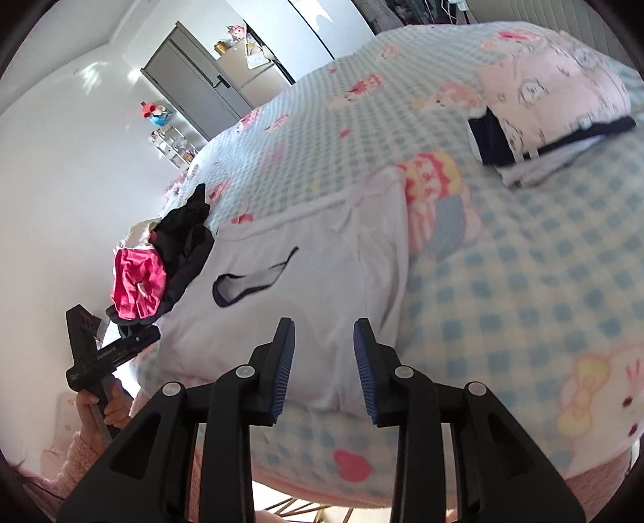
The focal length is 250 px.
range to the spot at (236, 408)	6.1cm.
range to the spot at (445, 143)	30.3cm.
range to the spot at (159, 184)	221.8cm.
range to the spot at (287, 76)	169.9cm.
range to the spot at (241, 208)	55.4cm.
